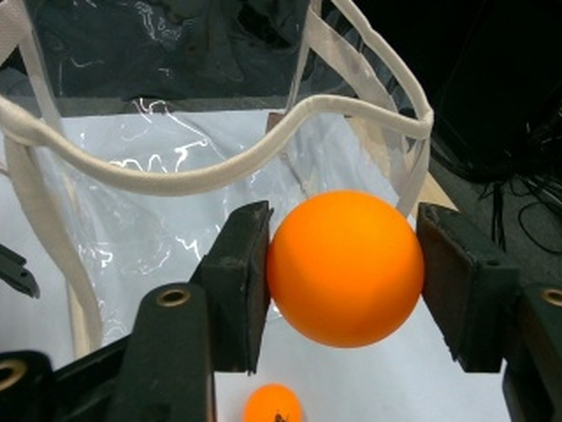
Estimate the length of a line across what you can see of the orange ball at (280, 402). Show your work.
Real span ≈ 3.4 cm
Endpoints: (248, 402), (299, 402)
Apparent span = 299 - 248 = 51 px
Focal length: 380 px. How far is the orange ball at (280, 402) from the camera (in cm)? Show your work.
Distance from the camera = focal length · real span / apparent span = 380 · 3.4 / 51 = 25.3 cm
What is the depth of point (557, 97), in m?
1.55
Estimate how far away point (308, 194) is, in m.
0.43
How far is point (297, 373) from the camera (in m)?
0.30
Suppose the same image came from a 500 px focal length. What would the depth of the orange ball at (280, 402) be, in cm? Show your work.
Distance from the camera = focal length · real span / apparent span = 500 · 3.4 / 51 = 33.3 cm
